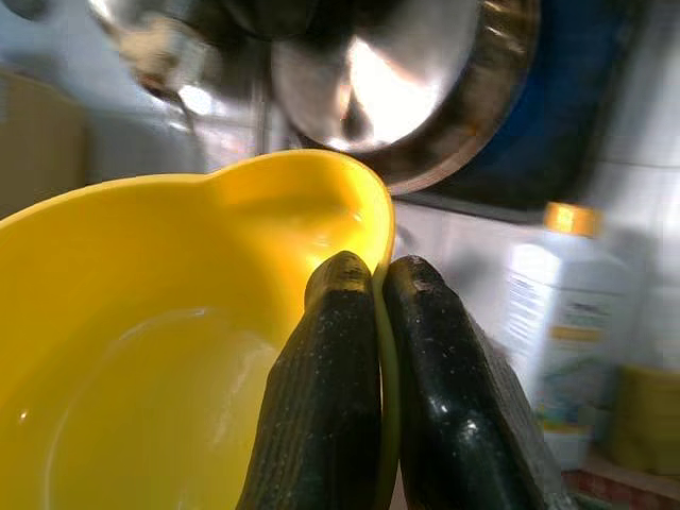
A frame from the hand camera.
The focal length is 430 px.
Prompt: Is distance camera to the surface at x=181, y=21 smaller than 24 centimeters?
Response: No

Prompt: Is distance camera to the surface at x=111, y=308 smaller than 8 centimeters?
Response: No

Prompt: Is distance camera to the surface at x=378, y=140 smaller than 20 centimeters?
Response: No

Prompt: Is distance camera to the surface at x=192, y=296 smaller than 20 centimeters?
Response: Yes

